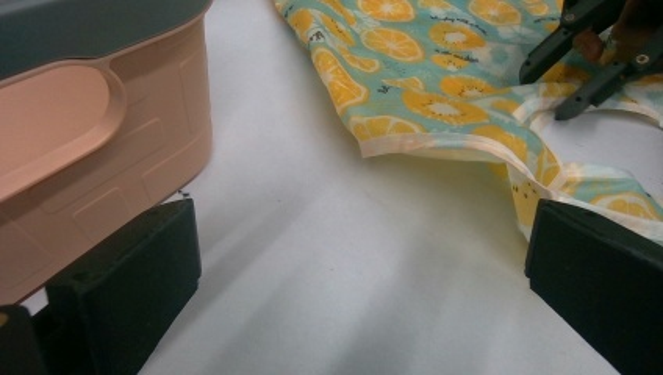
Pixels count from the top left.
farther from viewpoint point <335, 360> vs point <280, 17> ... point <280, 17>
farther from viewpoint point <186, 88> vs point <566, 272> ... point <186, 88>
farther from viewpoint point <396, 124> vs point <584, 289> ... point <396, 124>
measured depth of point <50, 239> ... 10.7 cm
